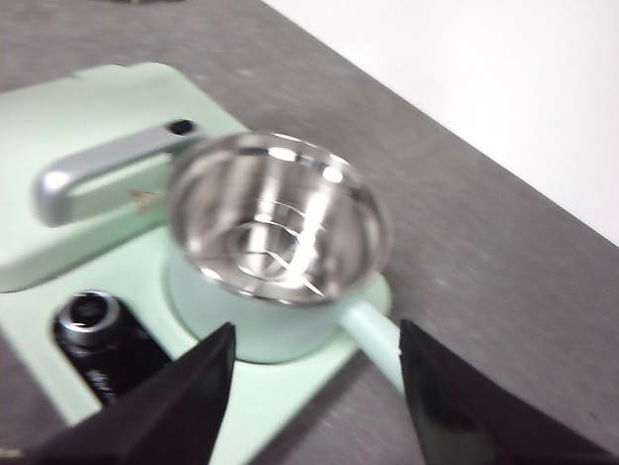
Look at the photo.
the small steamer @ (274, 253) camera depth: 35 centimeters
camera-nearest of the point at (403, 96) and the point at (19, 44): the point at (19, 44)
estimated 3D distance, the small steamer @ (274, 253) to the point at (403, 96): 49 centimeters
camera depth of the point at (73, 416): 28 centimeters
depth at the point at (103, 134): 38 centimeters
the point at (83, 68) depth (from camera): 57 centimeters
